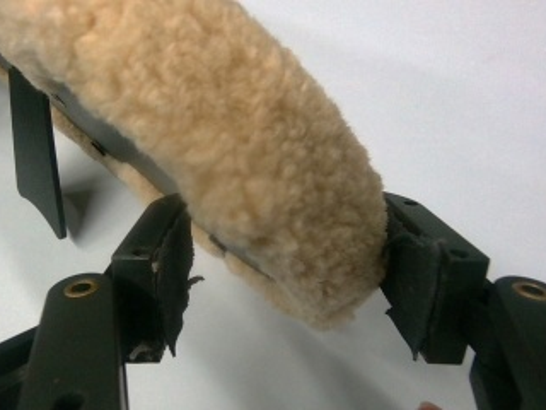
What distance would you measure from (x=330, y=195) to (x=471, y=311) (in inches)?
1.30

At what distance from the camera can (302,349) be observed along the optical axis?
0.146 metres

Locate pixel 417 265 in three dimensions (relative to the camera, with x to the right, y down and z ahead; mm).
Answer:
(29, 12, 76)

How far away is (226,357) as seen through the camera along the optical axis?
146mm

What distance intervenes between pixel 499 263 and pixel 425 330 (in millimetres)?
106

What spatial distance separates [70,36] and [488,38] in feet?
0.840

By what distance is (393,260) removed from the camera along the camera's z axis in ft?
0.282

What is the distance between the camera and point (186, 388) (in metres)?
0.141

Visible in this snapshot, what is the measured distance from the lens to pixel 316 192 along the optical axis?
7.4 cm

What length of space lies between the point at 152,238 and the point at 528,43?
0.845 feet

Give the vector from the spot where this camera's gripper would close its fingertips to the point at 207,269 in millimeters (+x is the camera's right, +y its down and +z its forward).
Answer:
(-30, 23, 55)

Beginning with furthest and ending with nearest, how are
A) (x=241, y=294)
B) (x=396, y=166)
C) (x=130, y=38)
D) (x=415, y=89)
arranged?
1. (x=415, y=89)
2. (x=396, y=166)
3. (x=241, y=294)
4. (x=130, y=38)

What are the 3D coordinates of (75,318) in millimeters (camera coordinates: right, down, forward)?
(-32, 18, 58)

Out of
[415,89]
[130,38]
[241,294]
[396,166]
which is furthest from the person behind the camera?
[415,89]

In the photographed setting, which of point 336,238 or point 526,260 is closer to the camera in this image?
point 336,238

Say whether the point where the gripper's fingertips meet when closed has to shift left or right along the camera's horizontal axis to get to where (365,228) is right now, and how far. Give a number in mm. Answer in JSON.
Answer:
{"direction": "right", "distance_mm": 20}

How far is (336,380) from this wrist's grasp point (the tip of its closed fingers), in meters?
0.069

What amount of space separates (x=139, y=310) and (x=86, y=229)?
13.4cm

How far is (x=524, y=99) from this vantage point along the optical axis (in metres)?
0.208

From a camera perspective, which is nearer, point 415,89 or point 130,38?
point 130,38

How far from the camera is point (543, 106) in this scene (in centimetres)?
20.4

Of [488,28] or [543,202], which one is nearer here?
[543,202]

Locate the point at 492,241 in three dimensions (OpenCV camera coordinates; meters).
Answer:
(0.093, 0.016, 0.166)

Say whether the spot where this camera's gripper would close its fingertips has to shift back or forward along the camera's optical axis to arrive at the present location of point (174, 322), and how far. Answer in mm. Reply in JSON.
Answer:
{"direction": "back", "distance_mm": 34}

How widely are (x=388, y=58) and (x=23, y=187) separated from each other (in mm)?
223

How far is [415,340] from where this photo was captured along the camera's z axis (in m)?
0.077

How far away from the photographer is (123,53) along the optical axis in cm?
6.0
